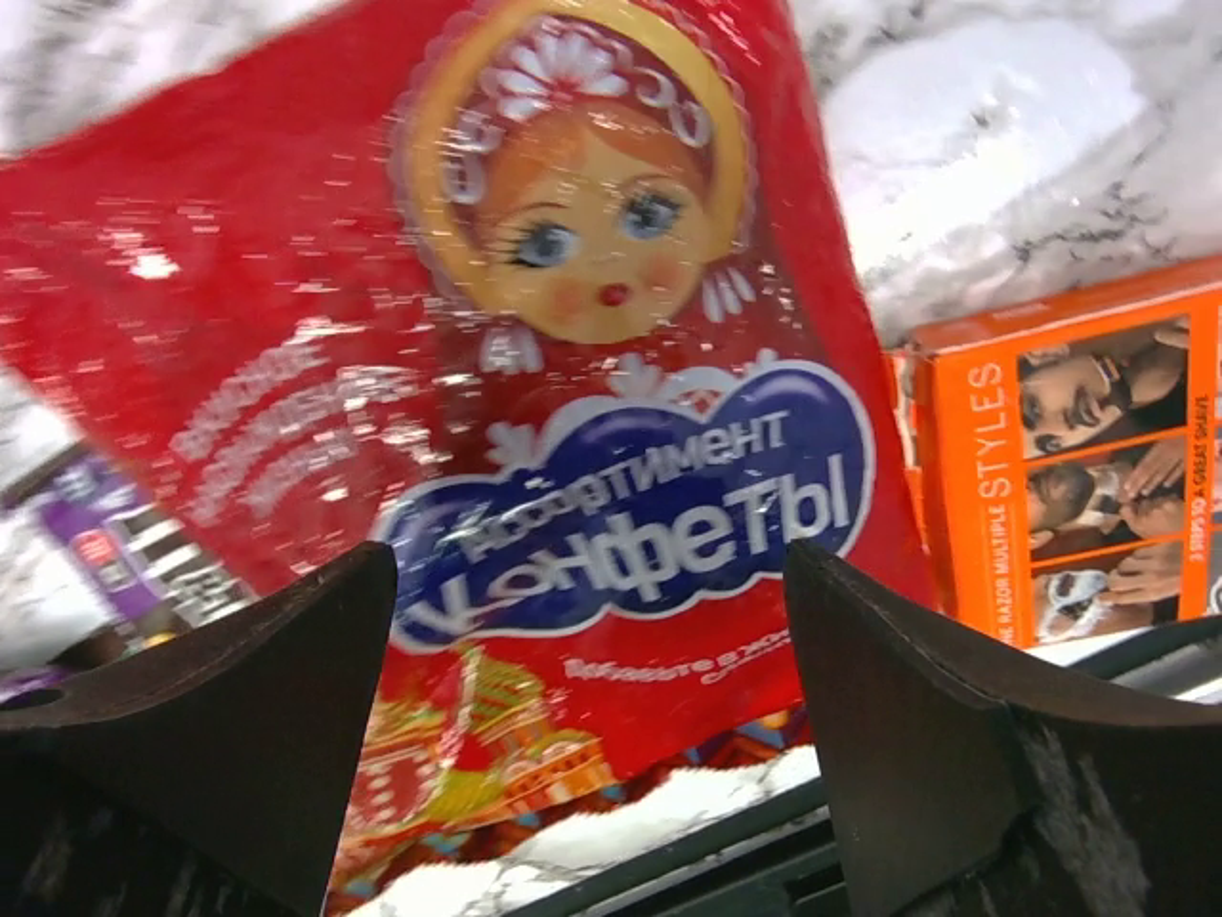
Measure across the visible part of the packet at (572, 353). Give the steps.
Physical span ≈ 16.6 cm
Edge pixels: (185, 524), (843, 235)
Span in pixels = √((843 - 185)² + (524 - 235)²) = 719 px
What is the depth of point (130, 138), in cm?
14.6
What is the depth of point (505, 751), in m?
0.205
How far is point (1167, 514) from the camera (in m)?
0.198
